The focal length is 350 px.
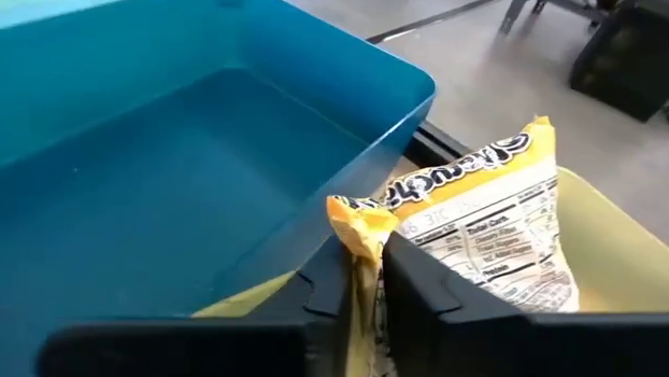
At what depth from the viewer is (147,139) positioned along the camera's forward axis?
233 millimetres

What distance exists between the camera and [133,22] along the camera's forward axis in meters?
0.222

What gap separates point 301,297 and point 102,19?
230 millimetres

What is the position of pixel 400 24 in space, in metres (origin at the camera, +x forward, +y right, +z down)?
(2.388, 0.456, -1.128)

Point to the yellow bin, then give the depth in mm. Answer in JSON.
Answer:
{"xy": [625, 237], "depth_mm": 140}

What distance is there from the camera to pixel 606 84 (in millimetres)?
1952

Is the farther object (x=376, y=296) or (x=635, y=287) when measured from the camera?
(x=635, y=287)

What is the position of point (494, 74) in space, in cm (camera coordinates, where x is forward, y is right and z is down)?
(208.8, 96.4, -68.4)

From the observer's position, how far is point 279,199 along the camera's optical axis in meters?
0.211

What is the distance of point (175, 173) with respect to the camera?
0.708ft

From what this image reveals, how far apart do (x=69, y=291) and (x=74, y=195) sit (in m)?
0.061

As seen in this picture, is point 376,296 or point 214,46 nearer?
point 376,296

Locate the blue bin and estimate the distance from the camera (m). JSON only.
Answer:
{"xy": [350, 82], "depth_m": 0.232}

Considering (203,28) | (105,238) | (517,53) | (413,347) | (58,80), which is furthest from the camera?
(517,53)

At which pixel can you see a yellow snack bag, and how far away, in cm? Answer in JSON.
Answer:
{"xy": [480, 227], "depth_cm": 11.9}

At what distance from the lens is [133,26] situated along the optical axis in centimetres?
22.3

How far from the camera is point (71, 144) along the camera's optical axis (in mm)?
222

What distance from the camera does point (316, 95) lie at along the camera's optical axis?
0.257 meters

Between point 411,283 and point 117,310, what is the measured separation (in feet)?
0.489
